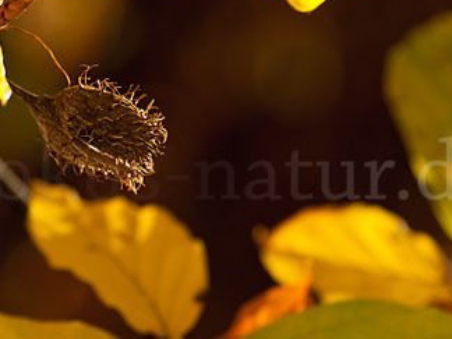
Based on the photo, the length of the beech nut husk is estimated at 2.5 cm.
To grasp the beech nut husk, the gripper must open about 1.4 cm.
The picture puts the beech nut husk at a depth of 20.1 cm.
